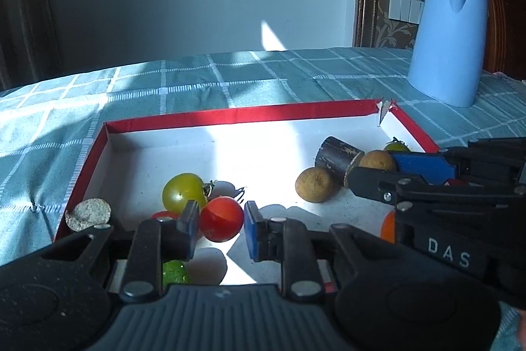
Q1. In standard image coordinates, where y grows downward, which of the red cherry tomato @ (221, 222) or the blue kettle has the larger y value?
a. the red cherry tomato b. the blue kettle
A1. a

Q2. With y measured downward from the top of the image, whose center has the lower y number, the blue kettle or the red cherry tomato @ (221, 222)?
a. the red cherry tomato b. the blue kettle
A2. b

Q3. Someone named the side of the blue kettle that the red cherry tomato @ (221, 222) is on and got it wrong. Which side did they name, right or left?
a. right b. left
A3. a

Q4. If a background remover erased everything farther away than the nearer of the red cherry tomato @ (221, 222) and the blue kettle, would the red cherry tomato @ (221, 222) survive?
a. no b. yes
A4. b

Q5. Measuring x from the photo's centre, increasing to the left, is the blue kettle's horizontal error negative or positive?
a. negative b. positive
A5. a

